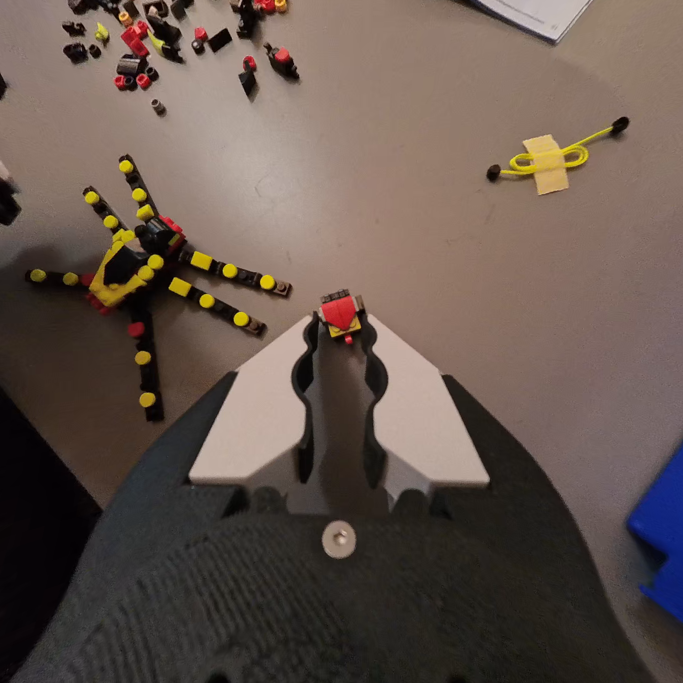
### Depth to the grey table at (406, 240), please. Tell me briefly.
16.4 cm.

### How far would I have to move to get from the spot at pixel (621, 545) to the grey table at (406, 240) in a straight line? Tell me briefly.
Estimated: 17.8 cm.

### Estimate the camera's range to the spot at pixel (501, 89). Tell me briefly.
Its depth is about 16.9 cm.

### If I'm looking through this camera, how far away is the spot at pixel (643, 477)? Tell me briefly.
I'd say 13.3 cm.

